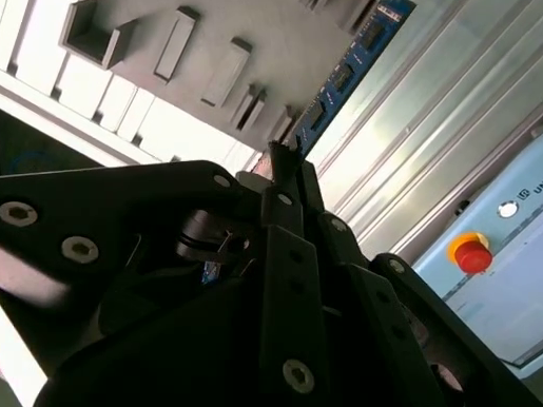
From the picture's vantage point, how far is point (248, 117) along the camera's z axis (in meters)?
0.343

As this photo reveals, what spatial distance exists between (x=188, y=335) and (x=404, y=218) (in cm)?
37.8

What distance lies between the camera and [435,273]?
403mm

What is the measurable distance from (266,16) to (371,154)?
15.2cm

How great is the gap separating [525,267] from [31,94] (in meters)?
0.489

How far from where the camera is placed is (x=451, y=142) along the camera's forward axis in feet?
1.242

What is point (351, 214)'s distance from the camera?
42.0 cm

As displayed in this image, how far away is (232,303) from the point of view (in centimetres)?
8.4

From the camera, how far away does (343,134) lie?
0.375m

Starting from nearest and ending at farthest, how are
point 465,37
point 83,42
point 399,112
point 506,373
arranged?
point 506,373
point 83,42
point 465,37
point 399,112

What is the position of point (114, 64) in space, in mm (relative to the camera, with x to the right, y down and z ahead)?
(-122, -108, 320)

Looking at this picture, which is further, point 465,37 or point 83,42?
point 465,37

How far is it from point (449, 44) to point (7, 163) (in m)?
1.356

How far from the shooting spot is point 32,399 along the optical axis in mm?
67

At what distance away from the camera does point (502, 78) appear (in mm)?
349

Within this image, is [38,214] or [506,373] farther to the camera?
[506,373]

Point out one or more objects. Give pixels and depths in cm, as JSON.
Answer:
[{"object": "memory stick", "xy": [348, 65], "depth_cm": 16.1}]

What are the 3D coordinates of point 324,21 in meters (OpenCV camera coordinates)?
(0.041, -0.140, 0.323)
